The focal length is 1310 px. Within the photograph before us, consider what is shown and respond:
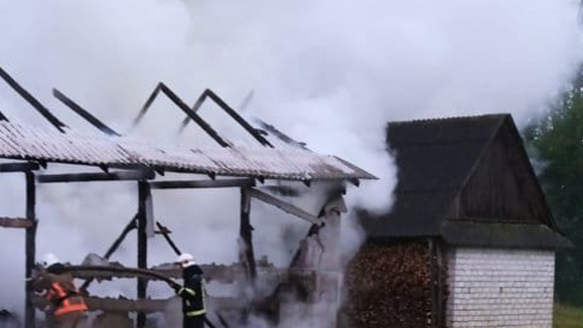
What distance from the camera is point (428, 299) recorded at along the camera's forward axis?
26947mm

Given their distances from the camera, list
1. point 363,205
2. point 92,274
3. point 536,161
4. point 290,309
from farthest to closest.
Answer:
point 536,161
point 363,205
point 290,309
point 92,274

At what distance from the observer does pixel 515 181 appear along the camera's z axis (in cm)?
3013

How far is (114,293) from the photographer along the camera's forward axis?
2222 cm

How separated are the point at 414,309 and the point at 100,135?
9.53 meters

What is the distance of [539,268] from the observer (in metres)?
30.1

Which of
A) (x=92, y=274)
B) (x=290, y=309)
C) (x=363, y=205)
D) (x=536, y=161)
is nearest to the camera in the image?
(x=92, y=274)

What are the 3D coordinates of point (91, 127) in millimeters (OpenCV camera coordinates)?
(-3175, -583, 20630)

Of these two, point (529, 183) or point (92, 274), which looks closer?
point (92, 274)

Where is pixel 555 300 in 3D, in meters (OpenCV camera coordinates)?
(8.80, 4.56, 43.81)

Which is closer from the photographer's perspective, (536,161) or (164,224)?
(164,224)

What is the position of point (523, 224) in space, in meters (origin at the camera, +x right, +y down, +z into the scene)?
(5.31, 1.40, 30.12)

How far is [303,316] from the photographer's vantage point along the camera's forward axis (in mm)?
22402

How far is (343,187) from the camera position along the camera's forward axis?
23.3m

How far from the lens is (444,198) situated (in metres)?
27.6

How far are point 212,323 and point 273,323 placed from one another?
53.5 inches

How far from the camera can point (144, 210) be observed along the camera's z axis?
66.4ft

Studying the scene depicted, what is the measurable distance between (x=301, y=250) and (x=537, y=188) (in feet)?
31.7

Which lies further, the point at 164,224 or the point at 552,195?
the point at 552,195

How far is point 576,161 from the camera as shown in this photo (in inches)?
1768

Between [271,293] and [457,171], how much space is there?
7.48 metres

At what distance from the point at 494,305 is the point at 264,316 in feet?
26.8

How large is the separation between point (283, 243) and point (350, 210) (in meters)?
3.47
